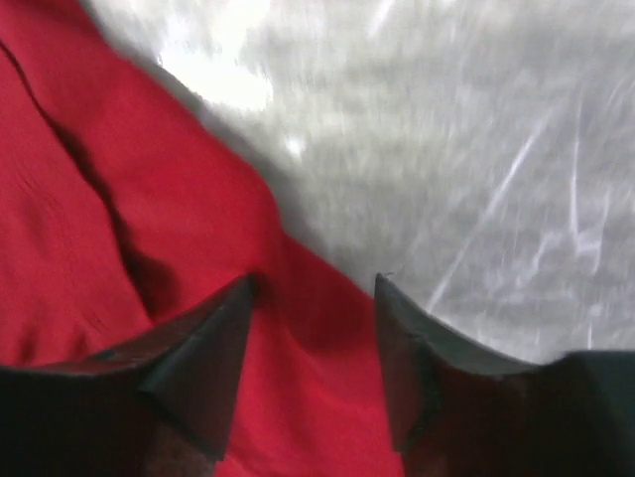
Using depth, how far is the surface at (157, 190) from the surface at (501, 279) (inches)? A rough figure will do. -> 6 inches
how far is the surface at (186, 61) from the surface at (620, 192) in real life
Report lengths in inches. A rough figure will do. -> 7 inches
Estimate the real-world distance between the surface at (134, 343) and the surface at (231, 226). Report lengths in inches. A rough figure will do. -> 3 inches
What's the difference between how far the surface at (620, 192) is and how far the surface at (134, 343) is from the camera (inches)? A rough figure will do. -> 2 inches
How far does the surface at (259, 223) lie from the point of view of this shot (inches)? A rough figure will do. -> 6 inches
